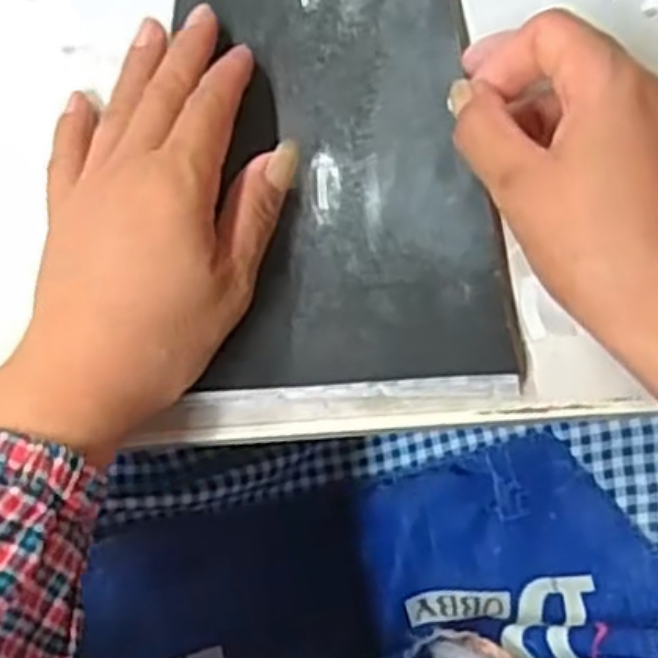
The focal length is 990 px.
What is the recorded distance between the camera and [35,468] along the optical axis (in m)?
0.31

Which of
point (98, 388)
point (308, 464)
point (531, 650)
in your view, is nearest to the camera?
point (98, 388)

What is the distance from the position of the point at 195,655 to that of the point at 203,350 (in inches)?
5.96

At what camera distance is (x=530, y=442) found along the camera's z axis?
463 mm

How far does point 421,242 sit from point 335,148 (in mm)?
52

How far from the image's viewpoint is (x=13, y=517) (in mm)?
300

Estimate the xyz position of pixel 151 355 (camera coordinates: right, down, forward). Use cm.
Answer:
(-6.0, 1.0, 33.6)

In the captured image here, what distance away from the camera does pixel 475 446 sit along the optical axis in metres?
0.48

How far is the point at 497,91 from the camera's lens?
1.233 ft

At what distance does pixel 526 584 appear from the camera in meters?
0.46

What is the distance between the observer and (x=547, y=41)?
35.7cm

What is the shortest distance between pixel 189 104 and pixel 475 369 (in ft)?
0.48

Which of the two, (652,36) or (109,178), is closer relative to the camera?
(109,178)

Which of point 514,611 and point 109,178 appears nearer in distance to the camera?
point 109,178

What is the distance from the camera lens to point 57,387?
0.32 m

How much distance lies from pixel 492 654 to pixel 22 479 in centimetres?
22.6

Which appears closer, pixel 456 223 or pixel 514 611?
pixel 456 223

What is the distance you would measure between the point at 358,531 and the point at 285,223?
0.593 feet

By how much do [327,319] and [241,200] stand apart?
0.06m

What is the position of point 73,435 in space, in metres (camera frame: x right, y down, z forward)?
(-0.083, 0.035, 0.317)

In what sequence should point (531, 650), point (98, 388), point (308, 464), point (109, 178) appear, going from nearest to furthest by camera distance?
point (98, 388)
point (109, 178)
point (531, 650)
point (308, 464)

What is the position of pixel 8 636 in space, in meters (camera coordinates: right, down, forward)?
(-0.099, 0.095, 0.297)

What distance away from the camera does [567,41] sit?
35.1 cm
